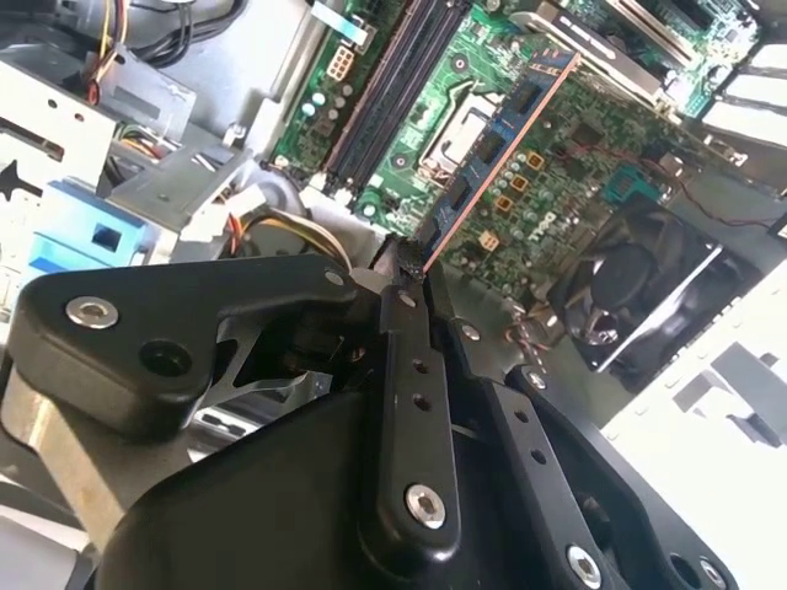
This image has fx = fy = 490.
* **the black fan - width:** 9.0 cm
